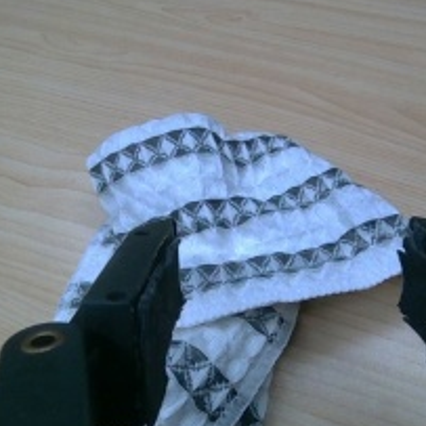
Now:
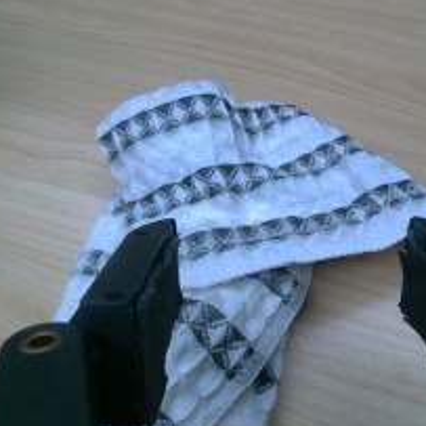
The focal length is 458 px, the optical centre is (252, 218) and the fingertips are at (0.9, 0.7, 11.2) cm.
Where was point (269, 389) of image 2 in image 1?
out of view
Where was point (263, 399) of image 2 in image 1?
out of view
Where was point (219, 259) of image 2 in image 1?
[204, 297]
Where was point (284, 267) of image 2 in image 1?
[269, 306]
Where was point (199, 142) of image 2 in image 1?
[187, 176]
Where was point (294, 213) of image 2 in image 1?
[281, 248]
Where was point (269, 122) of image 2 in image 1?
[259, 154]
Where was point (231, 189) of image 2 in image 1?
[219, 224]
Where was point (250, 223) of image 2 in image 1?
[237, 259]
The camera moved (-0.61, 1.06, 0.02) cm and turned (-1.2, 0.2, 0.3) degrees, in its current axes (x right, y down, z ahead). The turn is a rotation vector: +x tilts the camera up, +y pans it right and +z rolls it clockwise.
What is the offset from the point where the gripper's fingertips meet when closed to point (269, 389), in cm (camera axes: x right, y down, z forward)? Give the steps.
In image 1: out of view, so can't triangulate
Depth by eye ≈ 16.2 cm
Right of the camera = (x - centre x) · depth / focal length = (269 - 252) · 16.2 / 458 = 0.6 cm
Down from the camera = (y - centre y) · depth / focal length = (389 - 218) · 16.2 / 458 = 6.0 cm
From the fingertips = (right, down, depth) - fingertips = (0.6, 6.0, 16.2) - (0.9, 0.7, 11.2) = (-0.3, 5.3, 5.0) cm
If I closed now, would that point be between the fingertips? no
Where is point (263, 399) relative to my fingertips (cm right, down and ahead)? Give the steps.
In image 1: out of view, so can't triangulate
Depth by eye ≈ 15.9 cm
Right of the camera = (x - centre x) · depth / focal length = (263 - 252) · 15.9 / 458 = 0.4 cm
Down from the camera = (y - centre y) · depth / focal length = (399 - 218) · 15.9 / 458 = 6.3 cm
From the fingertips = (right, down, depth) - fingertips = (0.4, 6.3, 15.9) - (0.9, 0.7, 11.2) = (-0.5, 5.6, 4.7) cm
If I closed now, would that point be between the fingertips? no
